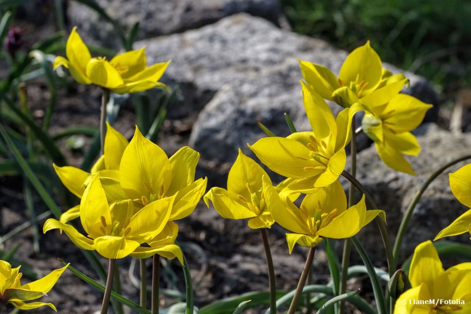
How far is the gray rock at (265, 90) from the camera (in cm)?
210.8
